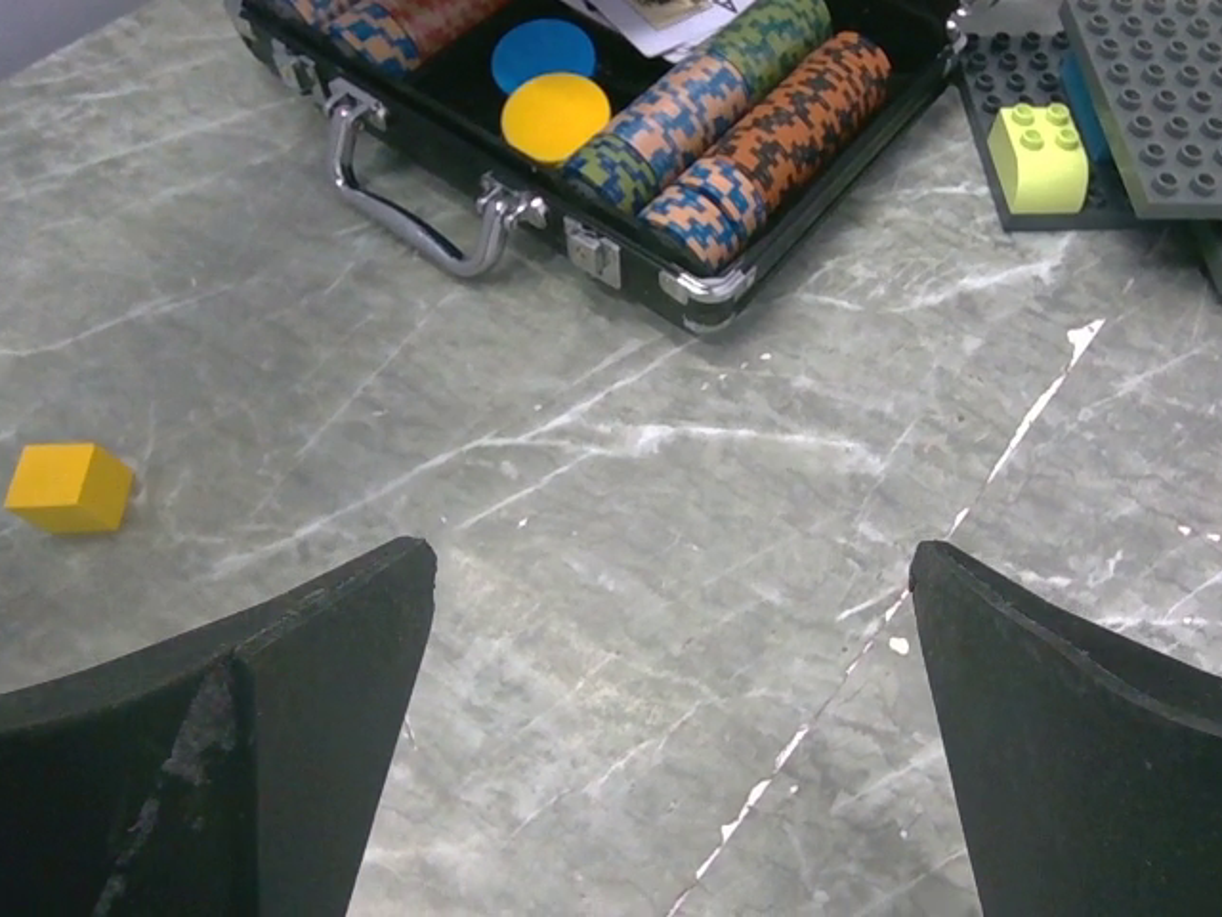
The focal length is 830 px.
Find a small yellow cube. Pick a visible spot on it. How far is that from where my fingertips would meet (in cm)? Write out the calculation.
Where the fingertips would meet: at (668, 559), depth: about 14.9 cm
Small yellow cube: at (69, 482), depth: about 28.7 cm
Ahead = object depth - fingertip depth = 28.7 - 14.9 = 13.8 cm
Right of the fingertips: about -21.5 cm
Down from the fingertips: about -0.9 cm
Total distance = sqrt(ahead^2 + right^2 + down^2) = sqrt(13.8^2 + (-21.5)^2 + (-0.9)^2) = 25.6 cm
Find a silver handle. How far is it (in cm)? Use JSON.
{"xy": [508, 209], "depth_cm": 33.7}
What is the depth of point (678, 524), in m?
0.309
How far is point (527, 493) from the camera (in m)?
0.314
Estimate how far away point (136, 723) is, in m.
0.072
